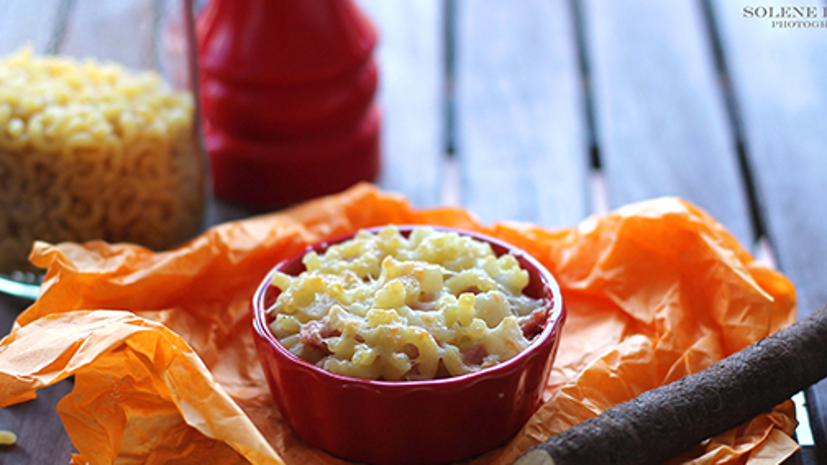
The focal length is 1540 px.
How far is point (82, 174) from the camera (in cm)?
53.5
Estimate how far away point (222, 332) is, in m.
0.52
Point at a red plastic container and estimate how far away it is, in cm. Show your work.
Location: (411, 405)
Edge pixels: (276, 398), (545, 382)
Size in pixels = √((545 − 276)² + (398 − 382)²) = 269 px
True size ≈ 8.0 cm
Depth = focal length × true size / size in pixels = 1540 × 8.0 / 269 = 45.8 cm
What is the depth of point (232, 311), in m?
0.53
